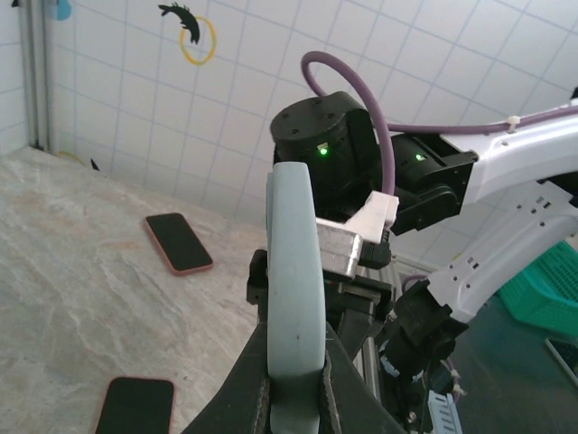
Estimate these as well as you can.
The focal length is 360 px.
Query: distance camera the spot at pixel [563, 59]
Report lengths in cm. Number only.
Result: 59.9
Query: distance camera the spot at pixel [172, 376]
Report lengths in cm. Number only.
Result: 42.3
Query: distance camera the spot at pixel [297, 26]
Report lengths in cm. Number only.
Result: 61.4
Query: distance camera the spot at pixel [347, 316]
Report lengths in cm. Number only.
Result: 22.2
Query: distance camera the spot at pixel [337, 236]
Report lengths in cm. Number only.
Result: 18.0
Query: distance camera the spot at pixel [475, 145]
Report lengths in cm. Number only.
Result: 30.7
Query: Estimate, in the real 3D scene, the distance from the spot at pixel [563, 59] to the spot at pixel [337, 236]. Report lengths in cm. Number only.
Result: 67.3
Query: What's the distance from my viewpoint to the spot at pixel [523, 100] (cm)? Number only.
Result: 63.8
